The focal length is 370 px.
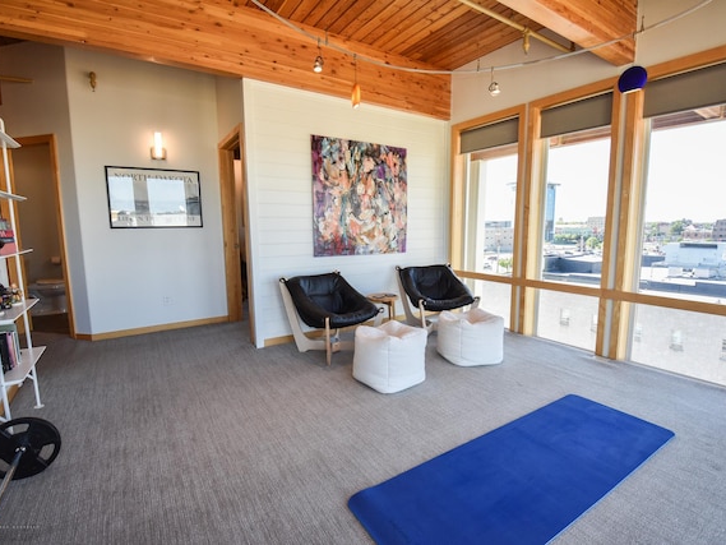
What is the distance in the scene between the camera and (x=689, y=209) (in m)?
3.19

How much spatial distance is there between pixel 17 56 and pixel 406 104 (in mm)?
4458

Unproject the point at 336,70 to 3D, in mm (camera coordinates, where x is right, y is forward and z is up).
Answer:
(-296, 4207, 2265)

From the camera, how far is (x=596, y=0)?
2861mm

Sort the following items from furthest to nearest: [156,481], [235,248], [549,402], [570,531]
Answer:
[235,248], [549,402], [156,481], [570,531]

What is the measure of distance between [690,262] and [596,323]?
3.23 feet

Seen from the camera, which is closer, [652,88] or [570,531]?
[570,531]

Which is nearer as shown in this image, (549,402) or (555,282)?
(549,402)

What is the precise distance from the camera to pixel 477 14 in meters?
3.73

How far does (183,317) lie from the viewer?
497 cm

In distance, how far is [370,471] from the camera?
2062mm

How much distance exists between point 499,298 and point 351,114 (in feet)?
9.75

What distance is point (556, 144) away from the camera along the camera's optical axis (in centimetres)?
416

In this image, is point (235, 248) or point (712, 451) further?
point (235, 248)

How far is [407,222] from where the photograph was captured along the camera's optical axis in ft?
16.7

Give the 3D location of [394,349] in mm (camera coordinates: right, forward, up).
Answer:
(253, 2919, -599)

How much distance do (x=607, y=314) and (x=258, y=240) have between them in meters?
3.65

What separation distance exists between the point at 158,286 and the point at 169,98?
2316 mm

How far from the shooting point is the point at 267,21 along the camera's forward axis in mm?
3696

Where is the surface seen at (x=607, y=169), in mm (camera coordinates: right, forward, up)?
(2428, 3643, 1023)

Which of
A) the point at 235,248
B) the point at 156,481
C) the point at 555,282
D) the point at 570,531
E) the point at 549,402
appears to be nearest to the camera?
the point at 570,531

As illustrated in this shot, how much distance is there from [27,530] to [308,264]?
3091 millimetres

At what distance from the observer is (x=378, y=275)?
4942 mm
